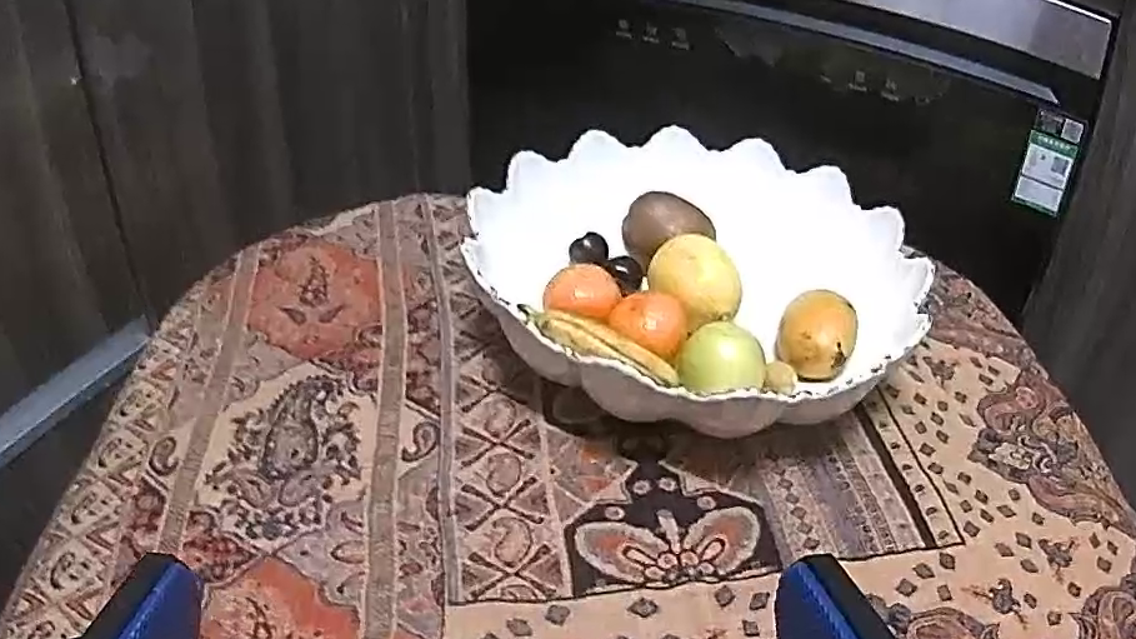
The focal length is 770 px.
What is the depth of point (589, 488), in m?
0.38
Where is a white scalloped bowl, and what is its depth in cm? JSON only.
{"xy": [847, 239], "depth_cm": 47.3}
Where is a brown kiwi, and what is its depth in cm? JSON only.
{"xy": [669, 223], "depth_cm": 48.0}
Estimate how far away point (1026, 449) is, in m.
0.38
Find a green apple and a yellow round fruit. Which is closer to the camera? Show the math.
Green apple: pixel (722, 360), depth ≈ 38.6 cm
Yellow round fruit: pixel (694, 283), depth ≈ 42.9 cm
Comparison: 38.6 < 42.9
Closer: green apple
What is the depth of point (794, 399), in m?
0.34
